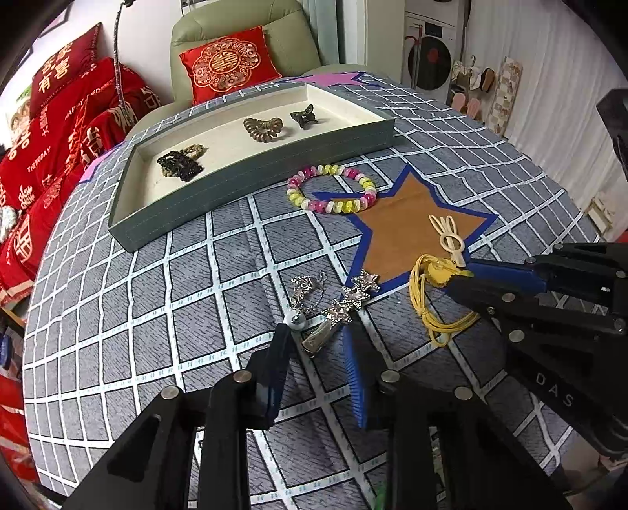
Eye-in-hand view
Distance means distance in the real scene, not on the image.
Query: Find the distance between the spot at pixel (321, 231) and the spot at pixel (288, 159). Answer in a sentence.
Result: As the crow flies, the spot at pixel (321, 231) to the spot at pixel (288, 159) is 76 mm.
Query: I'm trying to figure out if the spot at pixel (411, 93) or the spot at pixel (341, 463) is closer to the camera. Which? Answer in a sentence.
Result: Of the spot at pixel (411, 93) and the spot at pixel (341, 463), the shallower in depth is the spot at pixel (341, 463).
Query: depth of the spot at pixel (165, 218)
Answer in a sentence.
Result: Seen from the camera, the spot at pixel (165, 218) lies at a depth of 172 mm.
Query: How much larger is the depth of the spot at pixel (288, 159) than that of the spot at pixel (281, 328)? Answer in a sentence.
Result: The camera's distance to the spot at pixel (288, 159) is greater than its distance to the spot at pixel (281, 328) by 76 mm.
